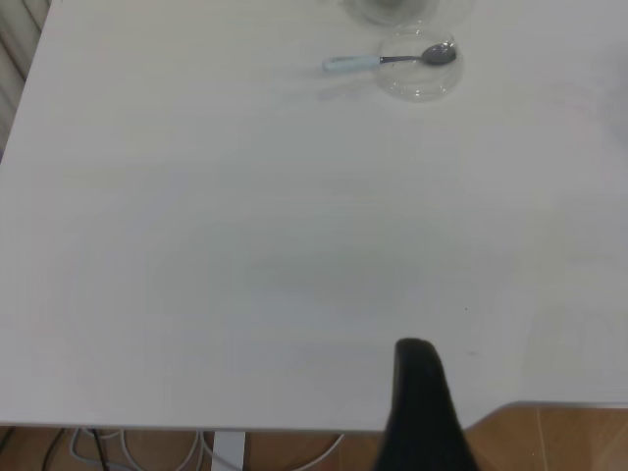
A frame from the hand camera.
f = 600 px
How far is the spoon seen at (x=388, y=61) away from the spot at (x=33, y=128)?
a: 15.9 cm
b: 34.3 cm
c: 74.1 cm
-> b
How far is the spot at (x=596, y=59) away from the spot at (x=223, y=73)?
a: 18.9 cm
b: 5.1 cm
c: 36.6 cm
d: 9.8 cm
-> c
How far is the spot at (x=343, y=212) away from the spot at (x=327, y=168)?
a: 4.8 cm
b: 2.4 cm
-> a
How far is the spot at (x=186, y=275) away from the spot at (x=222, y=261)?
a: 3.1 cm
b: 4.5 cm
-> a
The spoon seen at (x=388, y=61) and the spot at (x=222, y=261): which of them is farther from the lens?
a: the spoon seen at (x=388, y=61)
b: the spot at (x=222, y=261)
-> a
